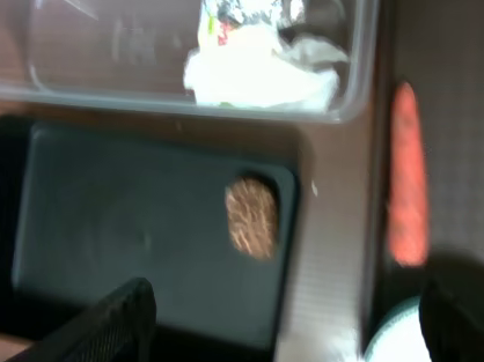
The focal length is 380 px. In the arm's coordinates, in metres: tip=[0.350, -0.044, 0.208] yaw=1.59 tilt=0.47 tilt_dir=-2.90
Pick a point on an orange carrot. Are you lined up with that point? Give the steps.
Orange carrot: at (408, 198)
Spot straight below the gripper: (314, 204)
Offset right in the picture ≈ 0.069 m
Offset up in the picture ≈ 0.009 m
Picture right, in the arm's axes = (cos(yaw), sin(yaw)) = (cos(1.59), sin(1.59)) = (-0.019, 1.000)
Picture up, in the arm's axes = (-sin(yaw), cos(yaw)) = (-1.000, -0.019)
Move = offset right × picture right + offset up × picture up = 0.069 × (-0.019, 1.000) + 0.009 × (-1.000, -0.019) = (-0.010, 0.069) m
Goal = tip + move = (0.350, -0.044) + (-0.010, 0.069) = (0.340, 0.025) m
Distance to move = √((-0.010)² + 0.069²) = 0.070 m
Lined up (within 0.02 m)? 0.070 ≥ 0.02, so no
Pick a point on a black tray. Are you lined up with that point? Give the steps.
Black tray: at (100, 202)
Spot straight below the gripper: (314, 204)
Offset right in the picture ≈ -0.191 m
Offset up in the picture ≈ -0.004 m
Picture right, in the arm's axes = (cos(yaw), sin(yaw)) = (cos(1.59), sin(1.59)) = (-0.019, 1.000)
Picture up, in the arm's axes = (-sin(yaw), cos(yaw)) = (-1.000, -0.019)
Move = offset right × picture right + offset up × picture up = -0.191 × (-0.019, 1.000) + (-0.004) × (-1.000, -0.019) = (0.008, -0.191) m
Goal = tip + move = (0.350, -0.044) + (0.008, -0.191) = (0.358, -0.235) m
Distance to move = √(0.008² + (-0.191)²) = 0.191 m
Lined up (within 0.02 m)? 0.191 ≥ 0.02, so no
